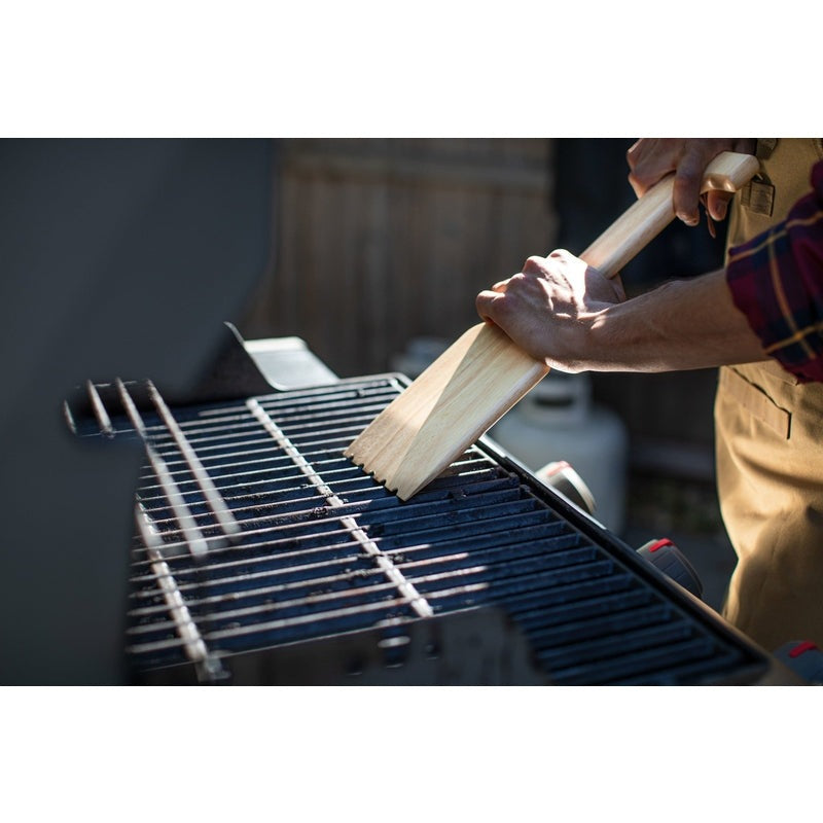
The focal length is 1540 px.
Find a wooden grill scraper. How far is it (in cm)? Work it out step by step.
Pixel: (498, 359)
Endpoints: (371, 473), (729, 152)
Apparent span = √((729 - 371)² + (473 - 152)²) = 481 px
True span ≈ 38.0 cm
Depth = focal length × true span / apparent span = 1540 × 38.0 / 481 = 121.7 cm
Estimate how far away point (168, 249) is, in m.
0.836
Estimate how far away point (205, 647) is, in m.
0.971
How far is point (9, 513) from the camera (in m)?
0.949
